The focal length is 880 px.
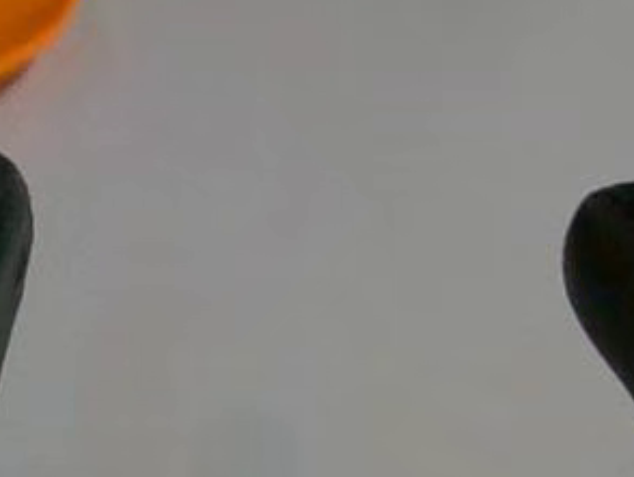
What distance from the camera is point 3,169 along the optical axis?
91 millimetres

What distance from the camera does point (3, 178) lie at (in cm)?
9.0

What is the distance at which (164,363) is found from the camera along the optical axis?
173mm

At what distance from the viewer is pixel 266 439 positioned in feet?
0.55

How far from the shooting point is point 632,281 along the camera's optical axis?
9.6 centimetres

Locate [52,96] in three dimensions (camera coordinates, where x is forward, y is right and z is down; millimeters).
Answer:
(231, -72, -39)

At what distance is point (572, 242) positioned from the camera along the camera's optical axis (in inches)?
4.25

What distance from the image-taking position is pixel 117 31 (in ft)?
0.89

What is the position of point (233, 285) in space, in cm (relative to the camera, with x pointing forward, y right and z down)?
(19.8, -1.9, 1.0)

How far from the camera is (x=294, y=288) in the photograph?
204 millimetres

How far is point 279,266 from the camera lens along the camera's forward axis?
0.684 feet
